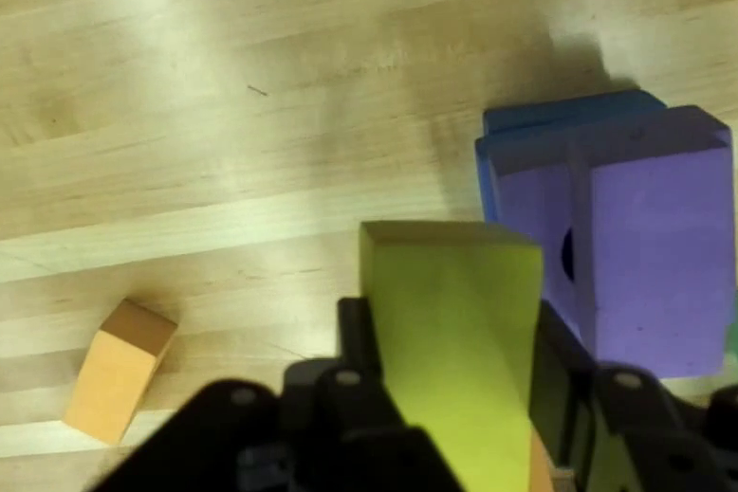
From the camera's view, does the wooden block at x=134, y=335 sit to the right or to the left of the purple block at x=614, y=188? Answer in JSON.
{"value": "left"}
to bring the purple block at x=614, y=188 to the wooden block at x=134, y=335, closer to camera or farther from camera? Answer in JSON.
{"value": "farther"}
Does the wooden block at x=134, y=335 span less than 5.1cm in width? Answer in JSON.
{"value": true}
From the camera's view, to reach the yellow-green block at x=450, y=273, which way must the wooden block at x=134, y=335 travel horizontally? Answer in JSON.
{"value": "right"}
